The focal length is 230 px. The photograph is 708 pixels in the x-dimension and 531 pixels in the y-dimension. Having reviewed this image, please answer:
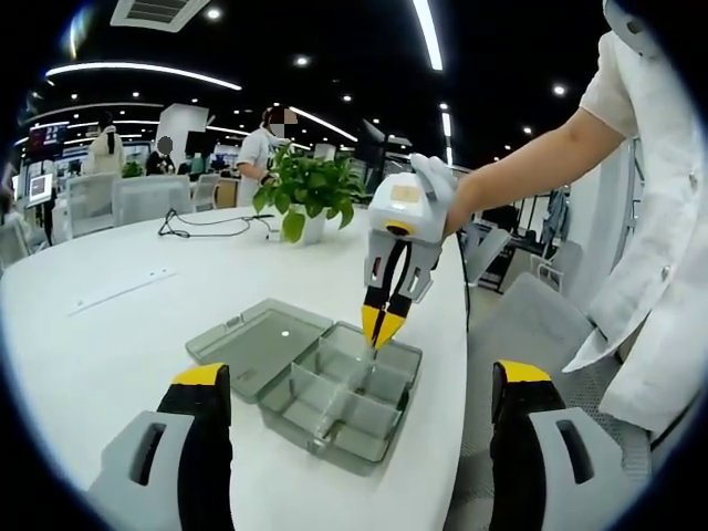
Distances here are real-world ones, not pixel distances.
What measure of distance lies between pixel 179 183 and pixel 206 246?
653mm

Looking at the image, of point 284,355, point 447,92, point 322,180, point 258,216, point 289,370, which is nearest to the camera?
point 289,370

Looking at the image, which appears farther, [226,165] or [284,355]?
[226,165]

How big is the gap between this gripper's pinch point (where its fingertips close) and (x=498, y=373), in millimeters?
69

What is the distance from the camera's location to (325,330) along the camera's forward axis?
0.977 ft

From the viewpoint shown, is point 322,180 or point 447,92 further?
point 447,92

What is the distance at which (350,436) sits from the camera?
18.1 cm

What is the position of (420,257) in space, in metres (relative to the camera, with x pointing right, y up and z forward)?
(0.065, 0.007, 0.241)

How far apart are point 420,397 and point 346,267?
419mm

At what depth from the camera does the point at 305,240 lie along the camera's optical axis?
2.338 feet

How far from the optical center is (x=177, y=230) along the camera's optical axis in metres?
0.636

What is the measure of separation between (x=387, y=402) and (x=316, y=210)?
1.892 ft

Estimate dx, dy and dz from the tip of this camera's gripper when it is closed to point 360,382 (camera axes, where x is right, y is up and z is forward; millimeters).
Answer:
(-2, -84, 140)

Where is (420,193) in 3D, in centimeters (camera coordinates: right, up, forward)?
(5.3, 6.1, 18.8)

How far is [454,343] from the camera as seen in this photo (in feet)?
1.184

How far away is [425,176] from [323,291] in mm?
332

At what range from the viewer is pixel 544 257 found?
2.163 metres

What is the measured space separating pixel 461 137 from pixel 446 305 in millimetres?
5168

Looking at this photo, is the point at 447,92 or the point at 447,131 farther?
the point at 447,131

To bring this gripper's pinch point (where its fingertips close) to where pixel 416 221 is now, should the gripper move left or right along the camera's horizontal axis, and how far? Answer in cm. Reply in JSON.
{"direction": "right", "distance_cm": 4.4}

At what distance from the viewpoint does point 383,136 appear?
2004 millimetres

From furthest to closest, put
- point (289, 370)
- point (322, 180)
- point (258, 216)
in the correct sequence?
point (258, 216)
point (322, 180)
point (289, 370)

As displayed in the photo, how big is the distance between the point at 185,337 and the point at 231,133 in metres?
5.936

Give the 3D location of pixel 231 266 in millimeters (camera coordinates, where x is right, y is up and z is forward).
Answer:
(-295, -4, 482)

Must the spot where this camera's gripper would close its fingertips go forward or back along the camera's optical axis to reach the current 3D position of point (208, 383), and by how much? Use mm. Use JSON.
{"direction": "back", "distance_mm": 44}

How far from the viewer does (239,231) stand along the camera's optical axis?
75.1cm

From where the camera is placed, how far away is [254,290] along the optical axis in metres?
0.410
